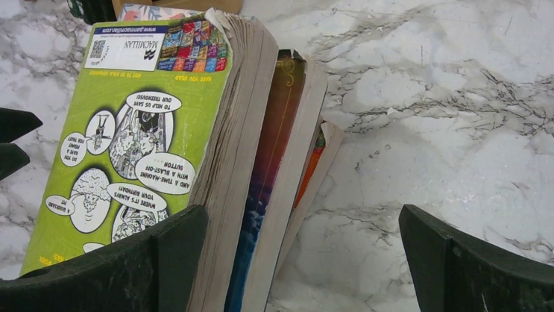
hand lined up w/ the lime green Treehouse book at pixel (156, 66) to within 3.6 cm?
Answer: No
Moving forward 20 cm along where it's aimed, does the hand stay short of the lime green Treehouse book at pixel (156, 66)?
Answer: No
